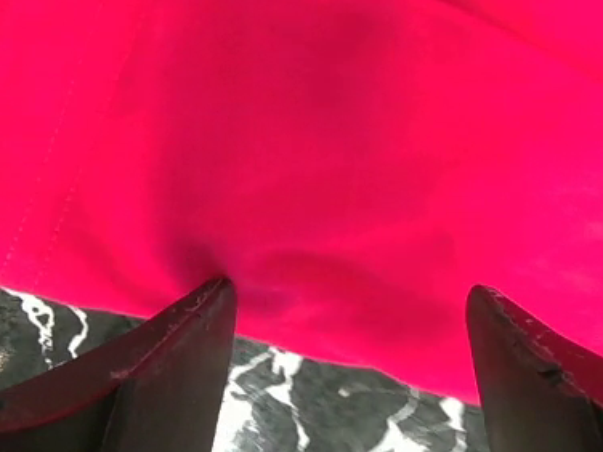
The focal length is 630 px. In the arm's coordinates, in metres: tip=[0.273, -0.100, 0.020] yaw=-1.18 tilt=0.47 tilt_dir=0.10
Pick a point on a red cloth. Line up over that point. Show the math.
Red cloth: at (368, 74)
Where the gripper would land: (346, 289)
Error right in the image ≈ 0.004 m
Error up in the image ≈ 0.052 m
Image right, in the arm's axes = (cos(yaw), sin(yaw)) = (cos(-1.18), sin(-1.18)) = (0.381, -0.925)
Image up, in the arm's axes = (-sin(yaw), cos(yaw)) = (0.925, 0.381)
Move = error right × image right + error up × image up = 0.004 × (0.381, -0.925) + 0.052 × (0.925, 0.381) = (0.050, 0.016) m
New position = tip + move = (0.273, -0.100) + (0.050, 0.016) = (0.323, -0.084) m
Distance to move = √(0.050² + 0.016²) = 0.052 m
Lined up before moving (within 0.02 m)? 0.052 ≥ 0.02, so no
